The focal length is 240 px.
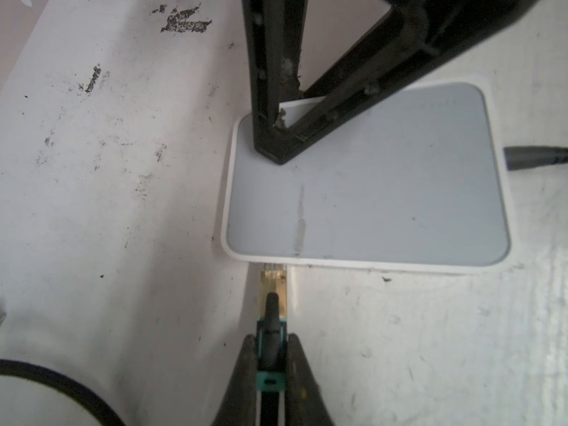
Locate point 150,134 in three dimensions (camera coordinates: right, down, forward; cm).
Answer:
(-9.3, -5.1, 16.0)

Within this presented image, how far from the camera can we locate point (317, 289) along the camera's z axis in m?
0.109

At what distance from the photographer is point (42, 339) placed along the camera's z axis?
0.459 ft

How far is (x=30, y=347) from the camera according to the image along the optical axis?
0.141 m

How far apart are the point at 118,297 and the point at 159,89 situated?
5.31 inches

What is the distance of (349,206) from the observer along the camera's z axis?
0.106 metres

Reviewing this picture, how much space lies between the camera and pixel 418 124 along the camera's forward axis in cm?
10.7

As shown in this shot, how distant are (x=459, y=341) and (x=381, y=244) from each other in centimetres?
4.2

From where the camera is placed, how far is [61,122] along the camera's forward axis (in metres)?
0.192

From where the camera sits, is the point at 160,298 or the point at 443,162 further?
the point at 160,298

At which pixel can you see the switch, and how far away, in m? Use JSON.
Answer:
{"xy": [391, 191], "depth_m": 0.104}

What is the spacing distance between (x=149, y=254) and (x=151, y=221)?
0.74 inches

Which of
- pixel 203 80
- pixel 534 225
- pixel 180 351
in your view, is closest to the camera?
pixel 534 225

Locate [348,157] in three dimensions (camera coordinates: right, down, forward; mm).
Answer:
(29, -23, 108)

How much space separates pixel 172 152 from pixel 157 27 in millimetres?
117

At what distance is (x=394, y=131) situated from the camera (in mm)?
107

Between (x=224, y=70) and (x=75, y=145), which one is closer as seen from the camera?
(x=224, y=70)

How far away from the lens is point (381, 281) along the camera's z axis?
104 mm

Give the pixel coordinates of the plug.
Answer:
[273, 282]
